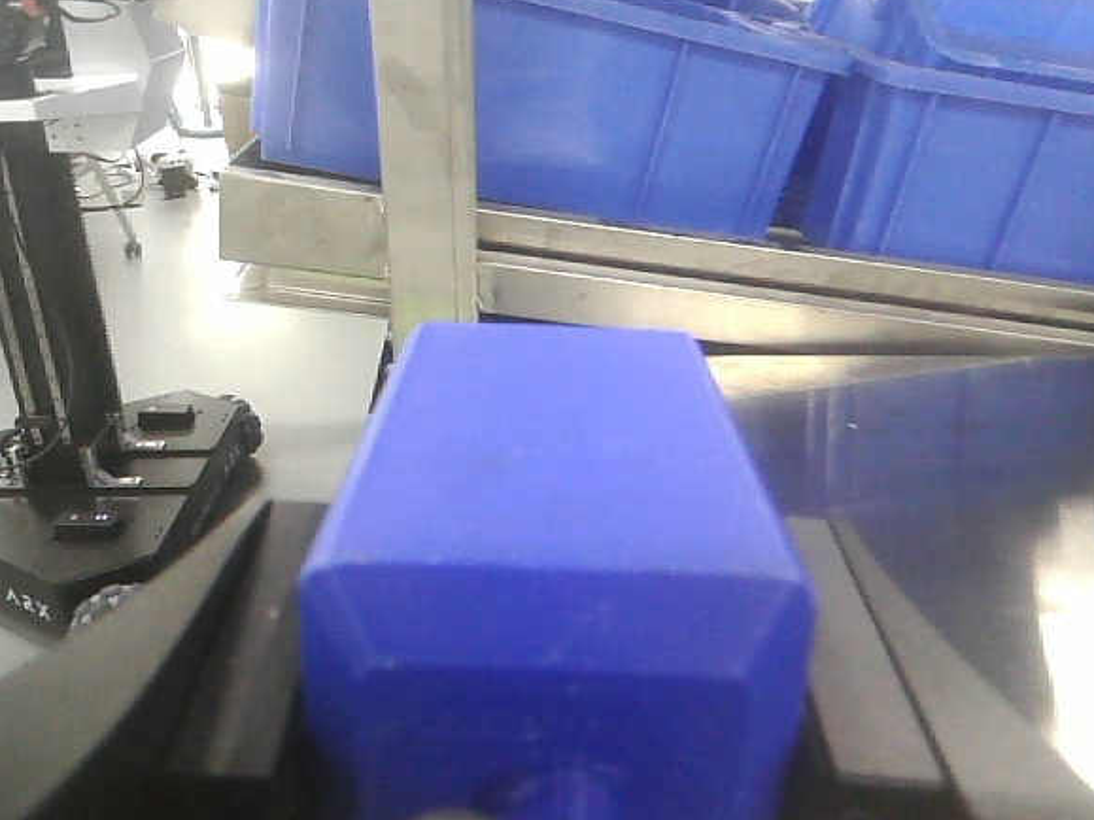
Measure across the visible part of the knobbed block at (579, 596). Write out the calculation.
Physical size: about 3.9 cm
Edge pixels: (300, 588), (810, 604)
Apparent size = sqrt((810 - 300)^2 + (604 - 588)^2) = 510 px
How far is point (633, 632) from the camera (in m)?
0.071
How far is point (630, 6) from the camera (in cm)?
68.9
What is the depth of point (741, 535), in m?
0.077
